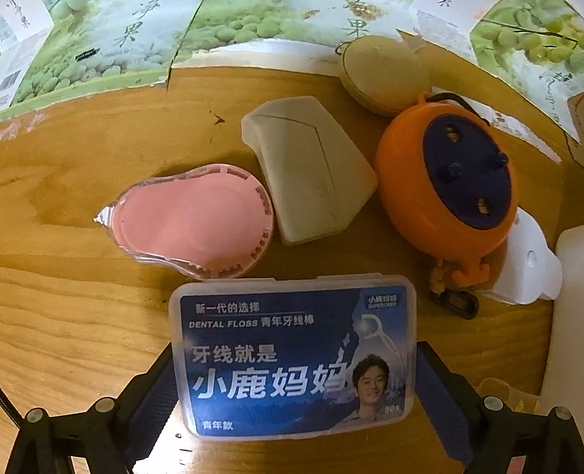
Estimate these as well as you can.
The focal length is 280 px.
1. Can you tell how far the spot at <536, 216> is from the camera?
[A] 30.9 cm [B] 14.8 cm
[B]
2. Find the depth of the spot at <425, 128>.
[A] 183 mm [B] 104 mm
[B]
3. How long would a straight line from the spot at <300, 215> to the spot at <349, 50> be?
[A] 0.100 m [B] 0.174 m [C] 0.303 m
[A]
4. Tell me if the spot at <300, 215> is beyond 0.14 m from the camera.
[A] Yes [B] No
[B]
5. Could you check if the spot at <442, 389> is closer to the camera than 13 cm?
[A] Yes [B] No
[A]
